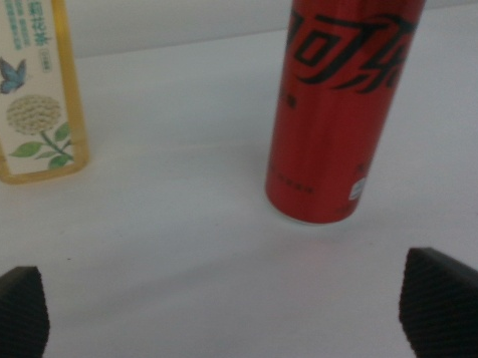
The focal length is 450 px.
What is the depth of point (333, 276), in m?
0.234
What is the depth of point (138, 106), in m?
0.358
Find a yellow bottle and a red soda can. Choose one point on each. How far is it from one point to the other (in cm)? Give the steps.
Yellow bottle: pixel (7, 33), depth ≈ 22.4 cm
Red soda can: pixel (348, 34), depth ≈ 18.3 cm
Offset across the image ≈ 15.5 cm
Depth offset = 22.4 - 18.3 = 4.1 cm
Total distance = √(offset across the image² + depth offset²) = √(15.5² + 4.1²) = 16.0 cm
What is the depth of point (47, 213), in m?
0.268
